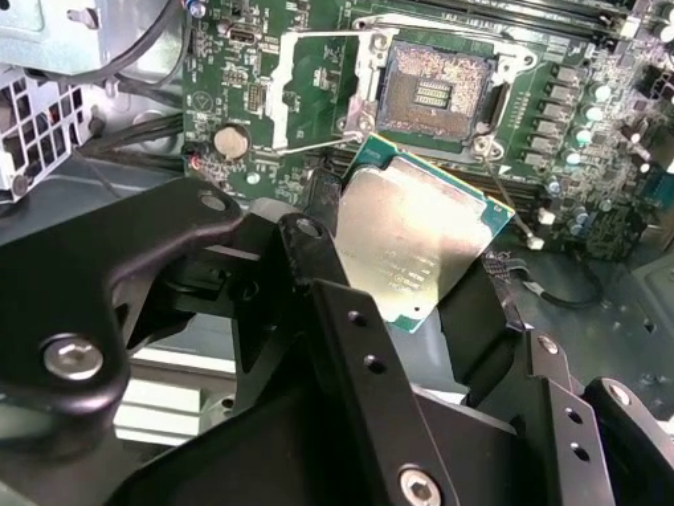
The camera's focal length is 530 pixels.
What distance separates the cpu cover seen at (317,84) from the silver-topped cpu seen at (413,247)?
7.5 inches
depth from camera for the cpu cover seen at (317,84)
12.0 inches
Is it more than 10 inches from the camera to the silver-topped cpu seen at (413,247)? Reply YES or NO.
NO
